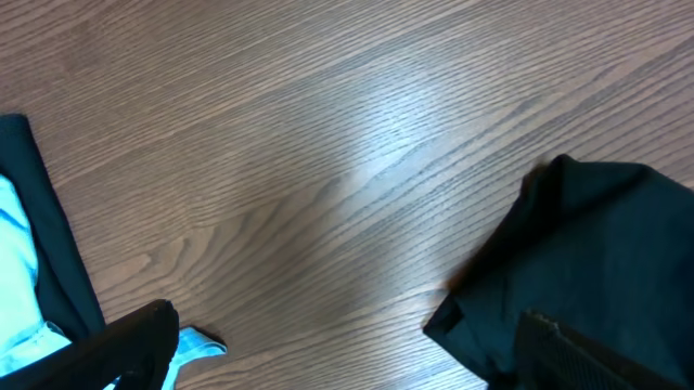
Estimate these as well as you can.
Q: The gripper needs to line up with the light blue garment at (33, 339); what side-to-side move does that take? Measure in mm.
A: 266 mm to the left.
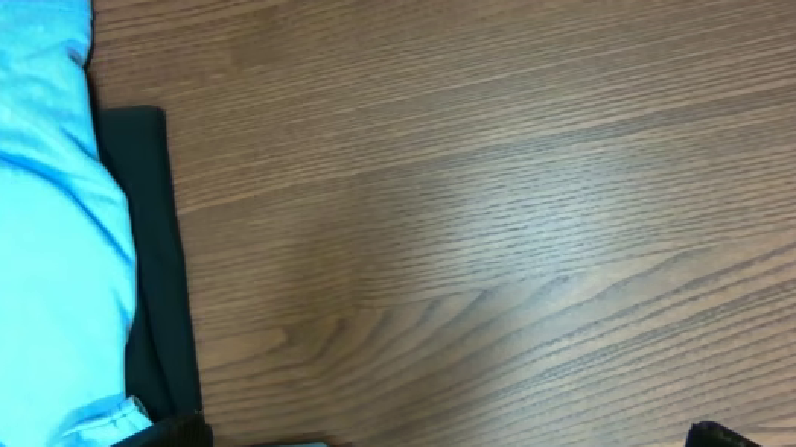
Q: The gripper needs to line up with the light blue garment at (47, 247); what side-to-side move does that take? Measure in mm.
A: 248 mm to the left.
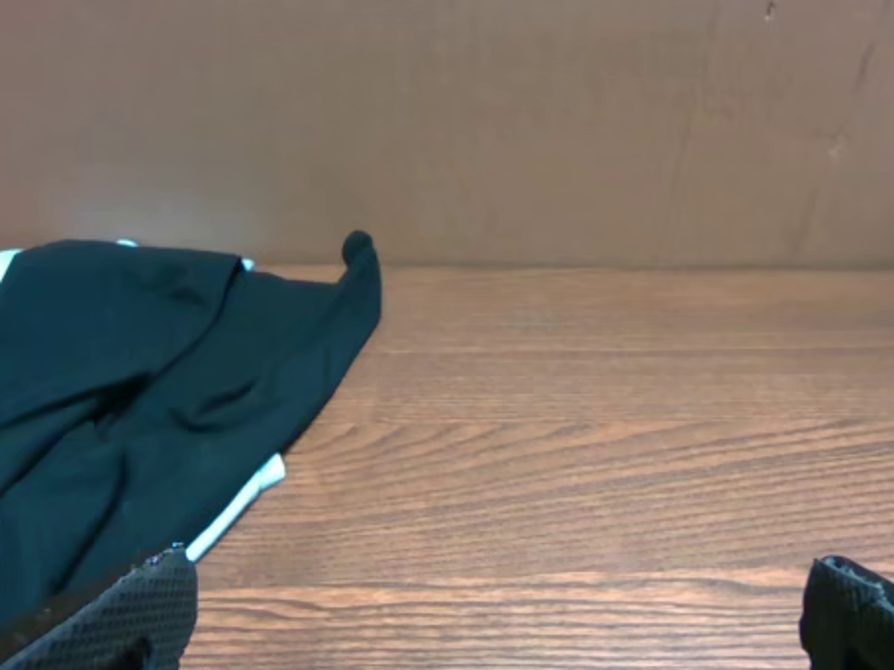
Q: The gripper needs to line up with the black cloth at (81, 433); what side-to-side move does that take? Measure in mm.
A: 218 mm to the left.
